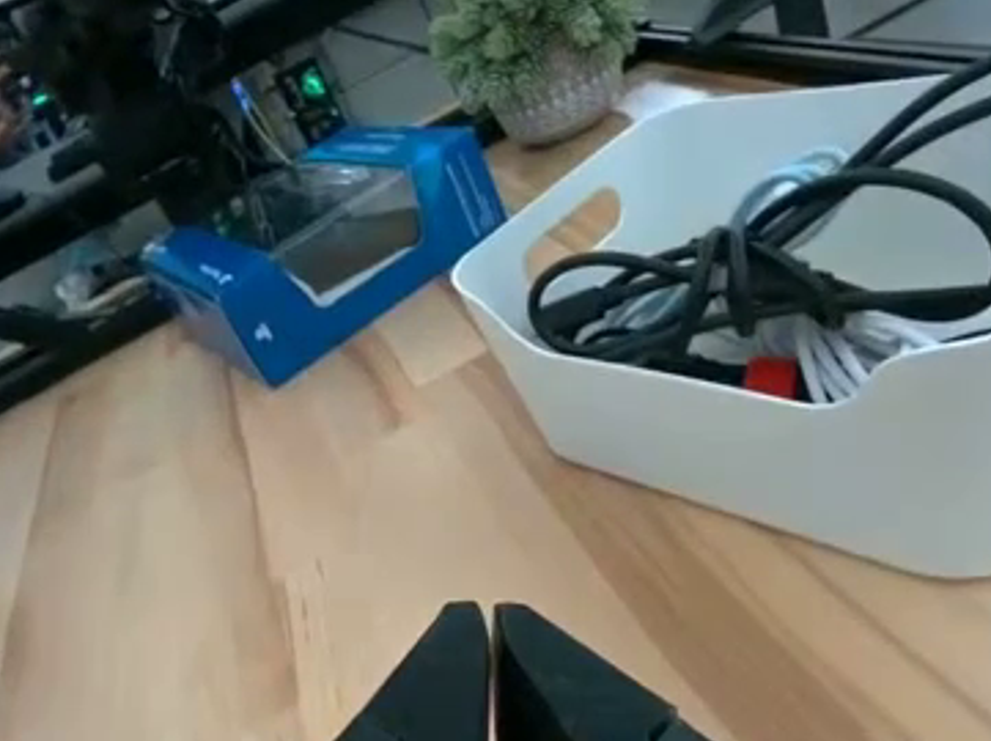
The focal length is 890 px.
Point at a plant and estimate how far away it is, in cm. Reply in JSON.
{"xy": [506, 23], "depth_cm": 55.4}
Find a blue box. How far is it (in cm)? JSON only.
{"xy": [358, 220], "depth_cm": 51.7}
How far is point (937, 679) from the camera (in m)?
0.217
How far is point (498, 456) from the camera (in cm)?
36.6
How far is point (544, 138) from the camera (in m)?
0.626
